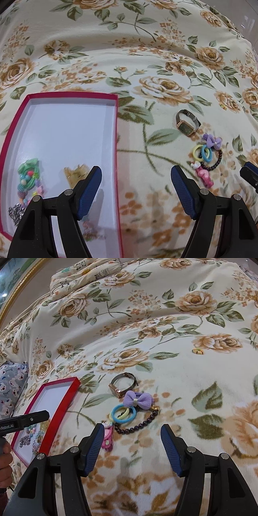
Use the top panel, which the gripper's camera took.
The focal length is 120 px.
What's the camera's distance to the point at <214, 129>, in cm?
25.2 cm

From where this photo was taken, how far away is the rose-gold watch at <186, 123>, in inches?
8.9 in

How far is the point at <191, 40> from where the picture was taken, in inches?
15.8 in

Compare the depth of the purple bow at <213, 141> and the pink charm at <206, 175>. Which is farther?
The purple bow

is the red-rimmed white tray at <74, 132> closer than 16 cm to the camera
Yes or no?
No

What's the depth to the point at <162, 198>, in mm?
155 mm

